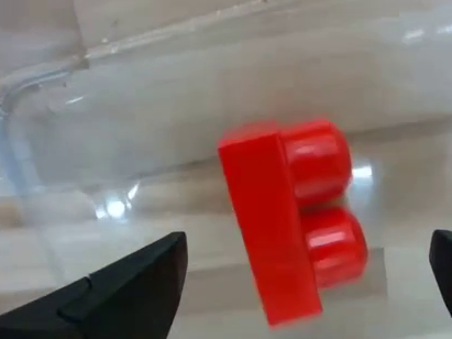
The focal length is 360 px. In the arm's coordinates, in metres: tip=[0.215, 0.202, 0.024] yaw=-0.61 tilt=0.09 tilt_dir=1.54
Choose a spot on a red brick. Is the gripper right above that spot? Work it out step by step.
Red brick: pixel (293, 218)
Going straight down, the gripper lands at: (311, 243)
Offset right in the picture ≈ -0.006 m
Offset up in the picture ≈ 0.010 m
Picture right, in the arm's axes = (cos(yaw), sin(yaw)) = (cos(-0.61), sin(-0.61)) = (0.820, -0.573)
Picture up, in the arm's axes = (-sin(yaw), cos(yaw)) = (0.573, 0.820)
Move = offset right × picture right + offset up × picture up = -0.006 × (0.820, -0.573) + 0.010 × (0.573, 0.820) = (0.001, 0.012) m
Target = tip + move = (0.215, 0.202) + (0.001, 0.012) = (0.216, 0.214) m
Distance to move = √(0.001² + 0.012²) = 0.012 m
Lined up (within 0.02 m)? 0.012 < 0.02, so yes
